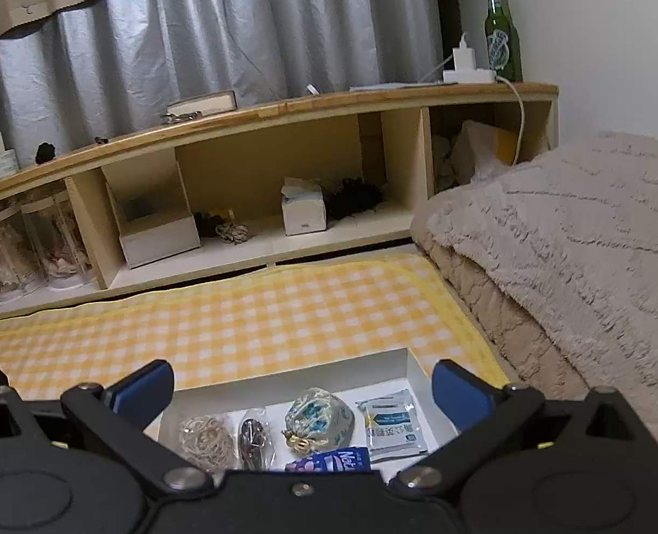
which one closer to camera, point (609, 335) or point (450, 286)? Point (609, 335).
which one closer to camera, point (364, 1) or point (598, 237)? Point (598, 237).
which one closer to camera, point (143, 339) or point (160, 467)? Point (160, 467).
distance camera point (81, 370)
Use cm. Approximately 56.8 cm.
Next, the distance between point (143, 339) and point (450, 286). Use cm. Approximately 54.2 cm.
how far between point (81, 370) and point (609, 335)
Use cm. Approximately 75.5 cm.
Tell me the distance between point (598, 237) and point (364, 1). Use cm. Approximately 81.5 cm.
